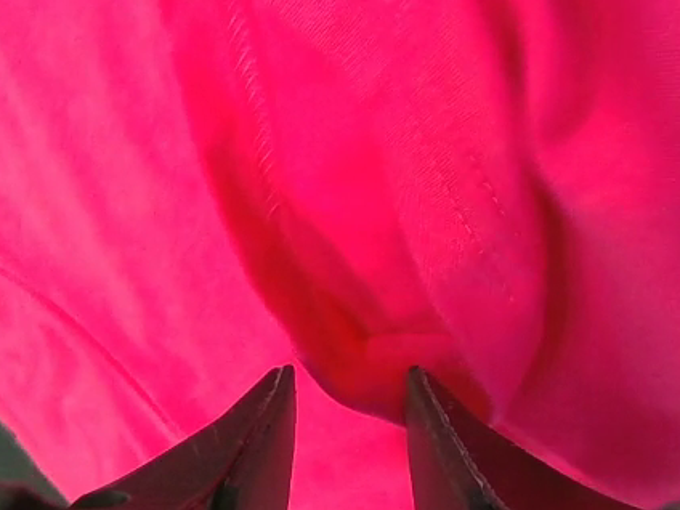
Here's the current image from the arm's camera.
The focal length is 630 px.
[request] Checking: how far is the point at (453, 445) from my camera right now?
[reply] 9.3 centimetres.
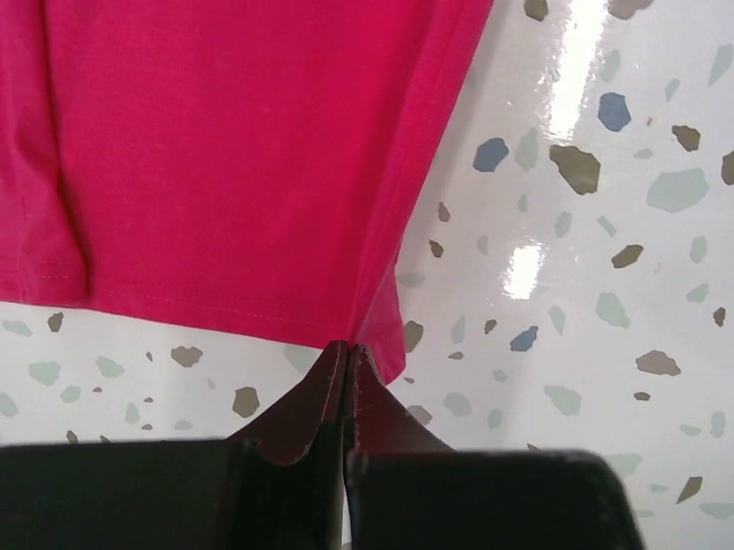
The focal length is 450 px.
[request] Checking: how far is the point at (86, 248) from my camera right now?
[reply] 21.5 centimetres.
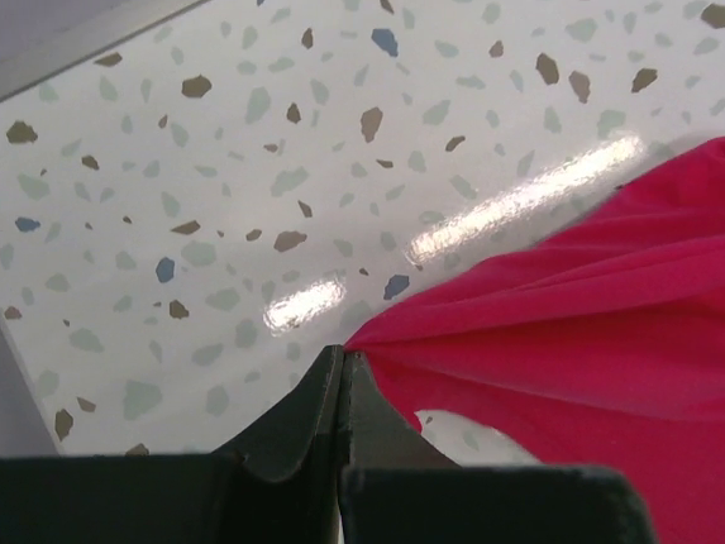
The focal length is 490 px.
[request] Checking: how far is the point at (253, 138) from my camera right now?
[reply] 31.1 centimetres.
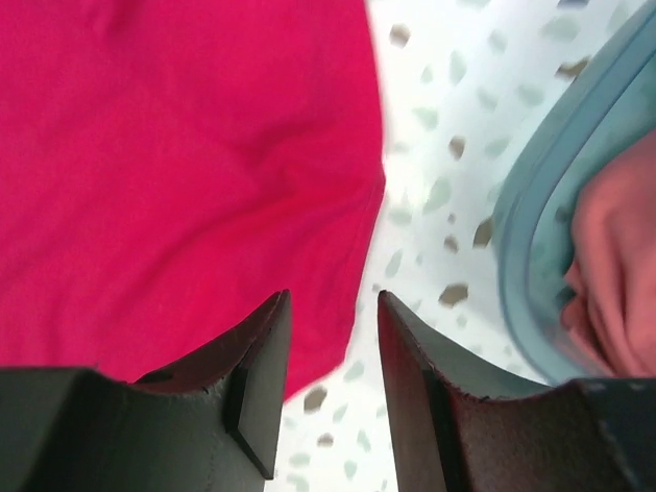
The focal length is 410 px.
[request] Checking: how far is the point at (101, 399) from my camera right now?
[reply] 3.7 centimetres.
